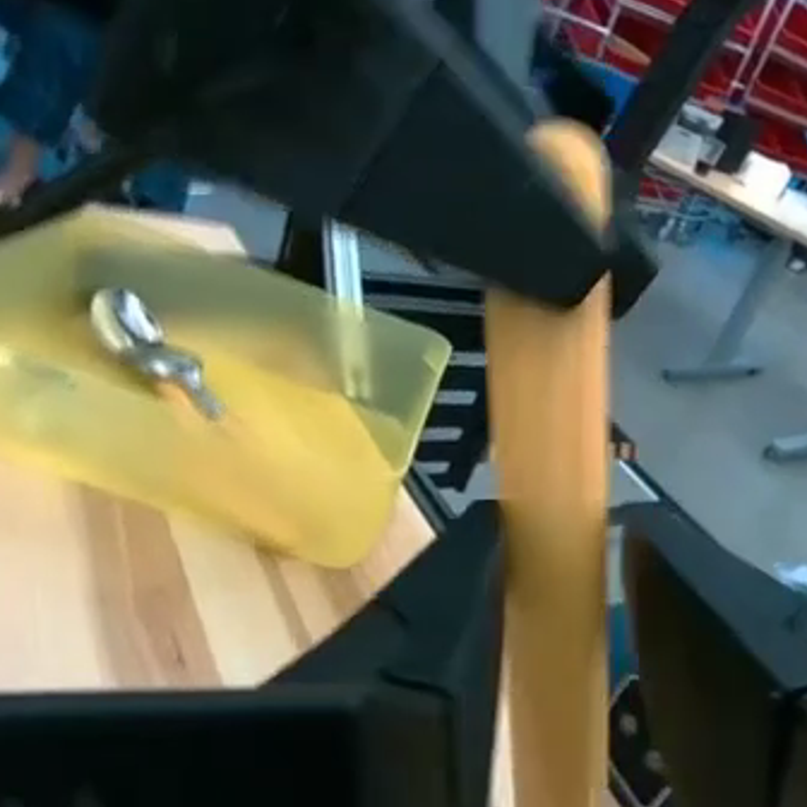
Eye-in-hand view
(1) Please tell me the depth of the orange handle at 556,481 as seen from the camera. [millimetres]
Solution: About 95mm.
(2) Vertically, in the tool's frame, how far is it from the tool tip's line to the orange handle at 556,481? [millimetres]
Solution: Up 14mm.
